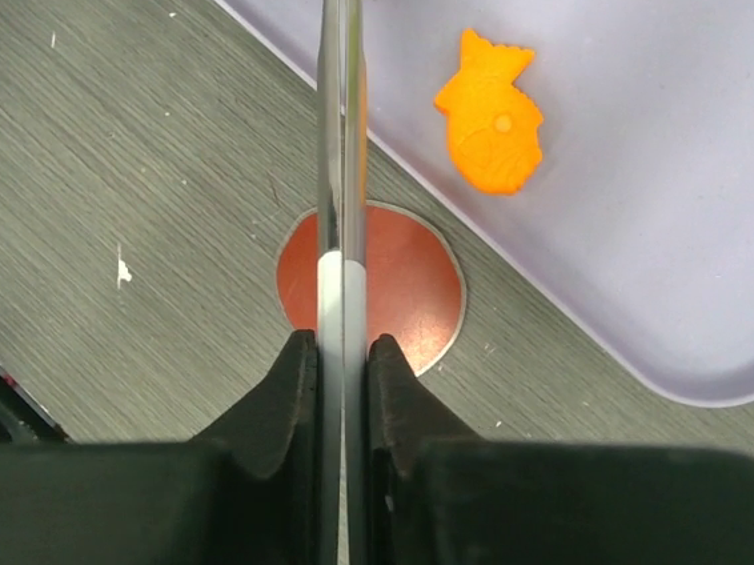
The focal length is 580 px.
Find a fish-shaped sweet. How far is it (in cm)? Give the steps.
Location: (490, 128)
Opposite edges: (488, 40), (488, 193)
Apparent span = 193 - 40 = 153 px
Real span ≈ 5.8 cm
Distance = focal length × real span / apparent span = 580 × 5.8 / 153 = 22.0 cm
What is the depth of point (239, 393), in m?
0.284
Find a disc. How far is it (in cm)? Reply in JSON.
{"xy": [402, 280], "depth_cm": 25.3}
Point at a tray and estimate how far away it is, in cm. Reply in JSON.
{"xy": [729, 149], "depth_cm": 21.0}
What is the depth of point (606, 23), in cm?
21.5
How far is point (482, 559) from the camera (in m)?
0.032
